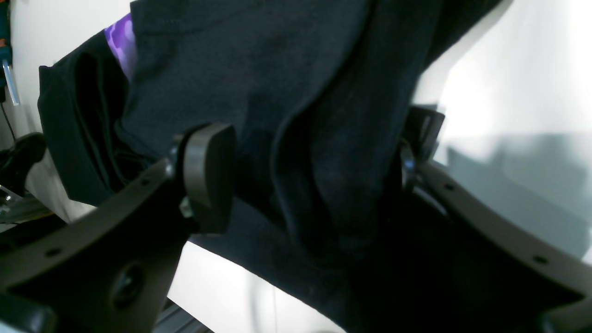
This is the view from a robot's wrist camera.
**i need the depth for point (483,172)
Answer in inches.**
3.6in

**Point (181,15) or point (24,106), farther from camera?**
Point (24,106)

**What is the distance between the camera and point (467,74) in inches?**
3.4in

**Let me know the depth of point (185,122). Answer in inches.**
5.5in

